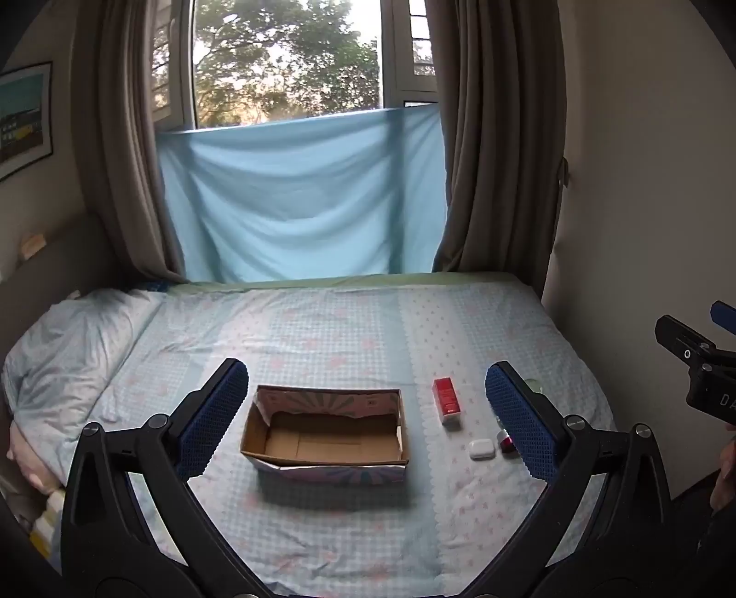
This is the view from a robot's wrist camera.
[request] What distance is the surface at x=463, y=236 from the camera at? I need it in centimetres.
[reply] Approximately 103.0 cm.
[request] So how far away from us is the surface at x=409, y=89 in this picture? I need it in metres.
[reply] It's roughly 0.936 m from the lens.
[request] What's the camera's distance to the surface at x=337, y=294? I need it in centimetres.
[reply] 99.7 cm.
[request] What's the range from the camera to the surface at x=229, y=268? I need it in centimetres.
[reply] Estimated at 131.0 cm.
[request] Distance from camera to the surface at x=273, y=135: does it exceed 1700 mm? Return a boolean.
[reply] false
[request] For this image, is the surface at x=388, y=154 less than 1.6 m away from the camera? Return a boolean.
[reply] true
